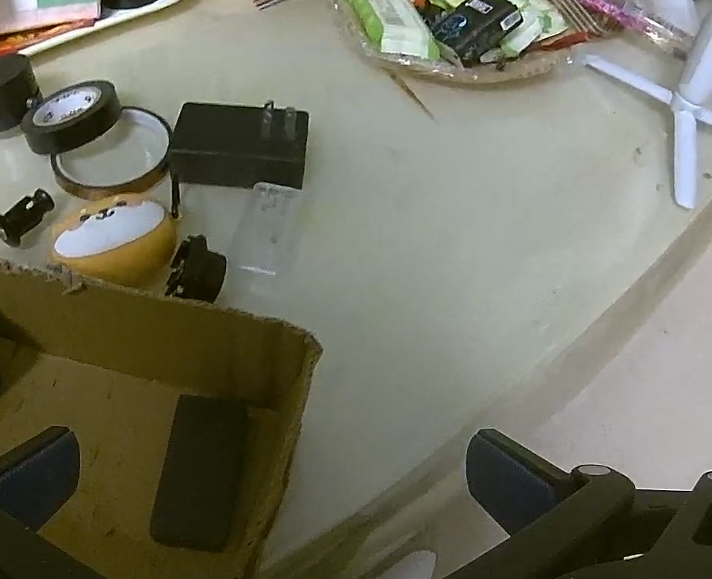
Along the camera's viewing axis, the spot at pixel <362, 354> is 31.4 cm out.
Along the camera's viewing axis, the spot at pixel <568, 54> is 48.6 cm out.
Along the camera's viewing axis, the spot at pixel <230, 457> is 24.9 cm out.
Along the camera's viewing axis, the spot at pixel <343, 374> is 30.5 cm out.
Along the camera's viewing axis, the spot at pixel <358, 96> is 44.9 cm out.
